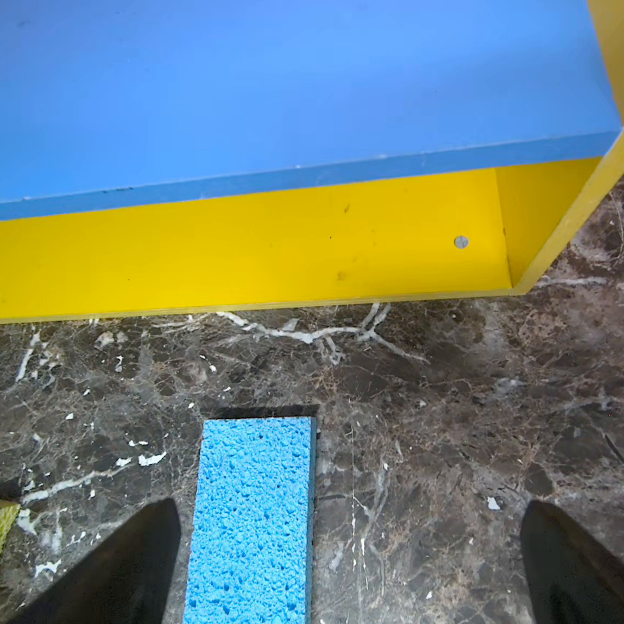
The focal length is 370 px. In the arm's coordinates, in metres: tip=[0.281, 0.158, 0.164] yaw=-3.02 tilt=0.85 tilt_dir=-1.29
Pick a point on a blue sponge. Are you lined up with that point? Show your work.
Blue sponge: at (251, 523)
Spot straight below the gripper: (387, 489)
Error right in the image: about -0.084 m
Error up in the image: about -0.018 m
Image right, in the arm's axes = (cos(yaw), sin(yaw)) = (cos(-3.02), sin(-3.02)) = (-0.993, -0.121)
Image up, in the arm's axes = (-sin(yaw), cos(yaw)) = (0.121, -0.993)
Move = error right * image right + error up * image up = -0.084 * (-0.993, -0.121) + (-0.018) * (0.121, -0.993) = (0.081, 0.028) m
Goal = tip + move = (0.281, 0.158) + (0.081, 0.028) = (0.362, 0.186) m
Length of the move = sqrt(0.081^2 + 0.028^2) = 0.086 m
Lined up (within 0.02 m)? 0.086 >= 0.02, so no
